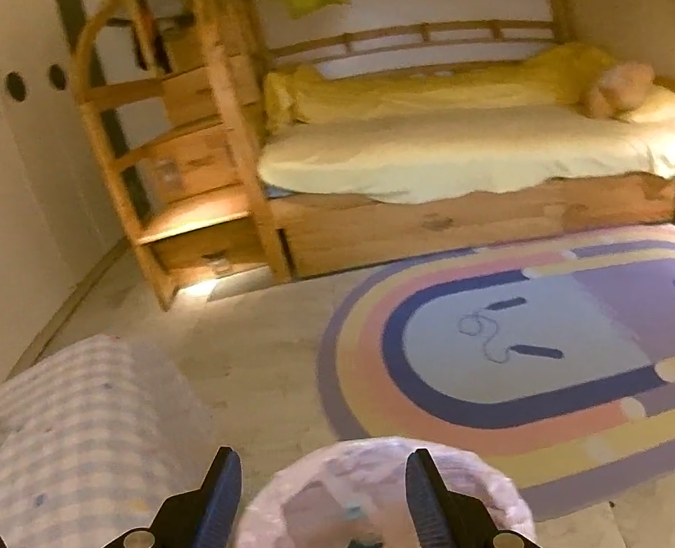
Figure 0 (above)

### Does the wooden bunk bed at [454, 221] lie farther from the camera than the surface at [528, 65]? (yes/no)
no

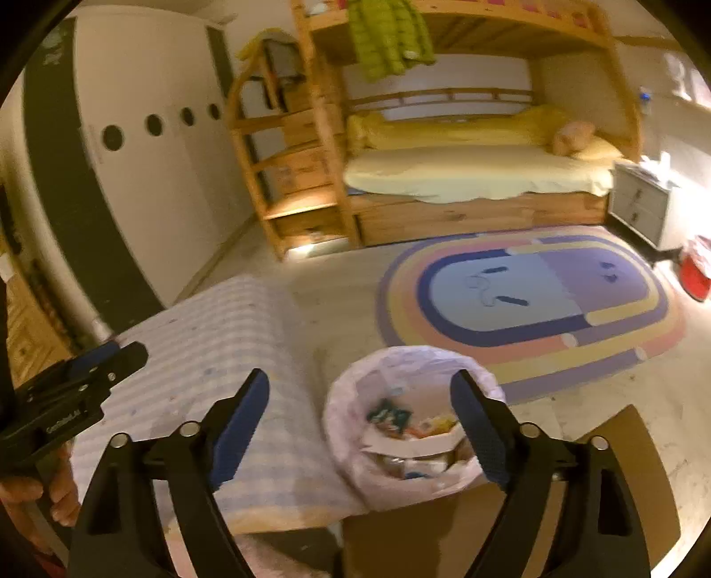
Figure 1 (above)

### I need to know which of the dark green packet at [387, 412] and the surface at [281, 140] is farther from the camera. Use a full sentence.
Comparing the dark green packet at [387, 412] with the surface at [281, 140], the object at greater depth is the surface at [281, 140].

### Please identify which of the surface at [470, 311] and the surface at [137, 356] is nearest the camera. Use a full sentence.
Between the surface at [470, 311] and the surface at [137, 356], the one more in the foreground is the surface at [137, 356].

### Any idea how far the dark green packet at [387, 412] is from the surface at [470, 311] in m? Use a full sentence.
Between the dark green packet at [387, 412] and the surface at [470, 311], the distance is 0.53 meters.

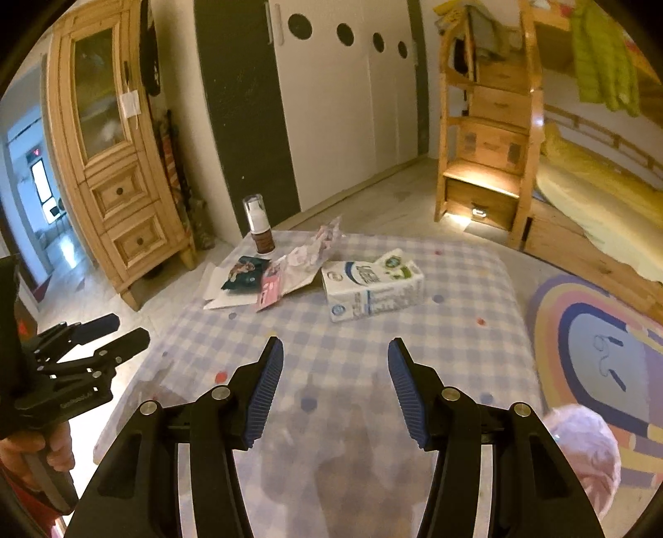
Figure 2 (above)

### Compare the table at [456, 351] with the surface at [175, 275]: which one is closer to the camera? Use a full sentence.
Of the two, the table at [456, 351] and the surface at [175, 275], the one nearest the camera is the table at [456, 351].

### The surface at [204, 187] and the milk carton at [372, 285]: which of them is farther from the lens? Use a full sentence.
Of the surface at [204, 187] and the milk carton at [372, 285], the one with the larger depth is the surface at [204, 187].

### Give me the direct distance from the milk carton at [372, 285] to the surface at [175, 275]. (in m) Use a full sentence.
The actual distance between the milk carton at [372, 285] and the surface at [175, 275] is close to 1.24 meters.

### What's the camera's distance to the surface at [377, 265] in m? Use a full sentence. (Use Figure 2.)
The scene depth at the surface at [377, 265] is 0.31 meters.

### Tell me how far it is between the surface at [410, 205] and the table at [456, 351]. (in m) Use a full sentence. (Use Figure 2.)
distance from the surface at [410, 205] to the table at [456, 351] is roughly 1.39 meters

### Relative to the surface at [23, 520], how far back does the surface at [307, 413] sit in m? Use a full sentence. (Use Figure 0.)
The surface at [307, 413] is more remote from the camera than the surface at [23, 520] by 0.64 meters.

